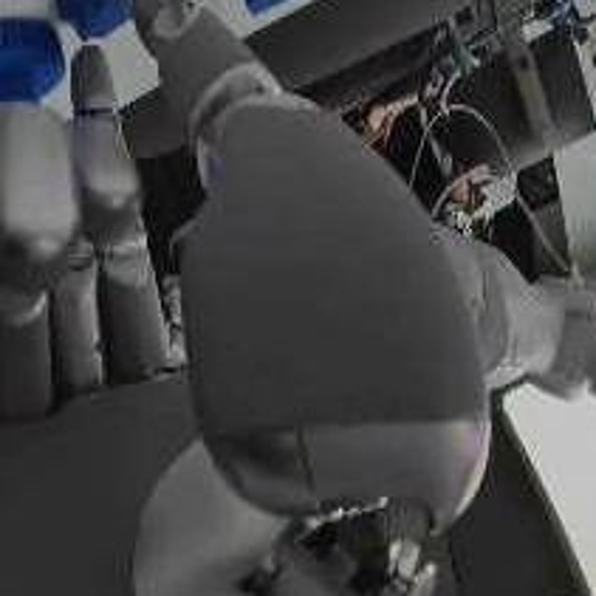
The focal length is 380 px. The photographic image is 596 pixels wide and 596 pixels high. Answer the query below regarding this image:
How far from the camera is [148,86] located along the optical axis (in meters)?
0.217

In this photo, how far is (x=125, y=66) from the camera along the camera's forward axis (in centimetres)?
16.6

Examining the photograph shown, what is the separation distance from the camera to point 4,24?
0.261 feet

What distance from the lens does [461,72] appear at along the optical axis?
102.8 cm
